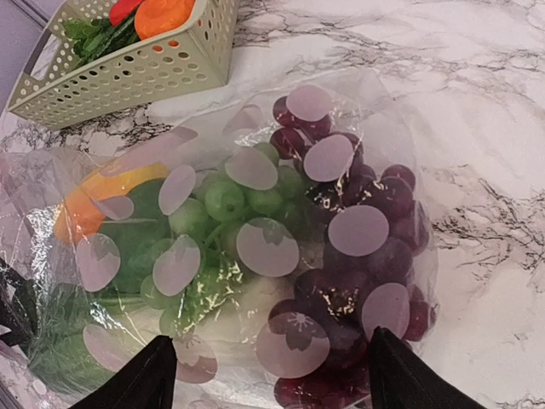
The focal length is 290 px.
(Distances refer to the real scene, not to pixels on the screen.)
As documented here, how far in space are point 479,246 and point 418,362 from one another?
0.14 metres

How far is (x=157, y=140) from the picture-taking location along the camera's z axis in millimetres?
256

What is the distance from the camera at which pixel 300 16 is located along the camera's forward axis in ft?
0.83

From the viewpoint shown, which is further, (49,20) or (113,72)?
(49,20)

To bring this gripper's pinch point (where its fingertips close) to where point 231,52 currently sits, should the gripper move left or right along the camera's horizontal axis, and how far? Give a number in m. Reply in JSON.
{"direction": "left", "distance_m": 0.037}

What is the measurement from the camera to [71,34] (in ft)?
1.01

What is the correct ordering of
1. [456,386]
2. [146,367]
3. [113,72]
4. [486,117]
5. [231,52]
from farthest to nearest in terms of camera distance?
1. [231,52]
2. [113,72]
3. [486,117]
4. [456,386]
5. [146,367]

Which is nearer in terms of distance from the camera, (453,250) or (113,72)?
(453,250)

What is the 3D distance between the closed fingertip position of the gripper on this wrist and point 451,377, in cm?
14.4

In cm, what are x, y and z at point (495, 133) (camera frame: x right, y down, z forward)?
(17.5, -5.3, 17.3)

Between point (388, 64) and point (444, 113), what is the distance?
6.3 centimetres

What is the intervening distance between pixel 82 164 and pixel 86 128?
2.00 inches

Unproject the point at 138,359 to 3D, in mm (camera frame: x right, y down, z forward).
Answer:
(-38, 46, 73)

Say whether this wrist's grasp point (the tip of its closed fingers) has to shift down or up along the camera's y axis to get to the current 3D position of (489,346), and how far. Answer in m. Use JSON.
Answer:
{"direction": "down", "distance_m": 0.045}

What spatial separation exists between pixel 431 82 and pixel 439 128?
4.3 cm

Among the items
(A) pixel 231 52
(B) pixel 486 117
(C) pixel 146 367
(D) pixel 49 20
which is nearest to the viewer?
(C) pixel 146 367

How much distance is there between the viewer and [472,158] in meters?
0.17

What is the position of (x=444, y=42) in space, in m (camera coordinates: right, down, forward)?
(0.160, -0.144, 0.203)

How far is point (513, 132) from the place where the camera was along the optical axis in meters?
0.17

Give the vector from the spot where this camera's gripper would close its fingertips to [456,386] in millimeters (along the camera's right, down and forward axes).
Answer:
(123, 71, 45)

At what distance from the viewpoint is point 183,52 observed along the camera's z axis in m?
0.20

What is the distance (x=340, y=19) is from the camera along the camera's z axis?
0.24 meters

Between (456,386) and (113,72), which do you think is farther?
(113,72)

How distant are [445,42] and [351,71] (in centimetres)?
9.9

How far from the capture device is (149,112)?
0.27m

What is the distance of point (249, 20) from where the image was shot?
270 millimetres

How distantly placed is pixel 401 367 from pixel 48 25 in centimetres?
51.2
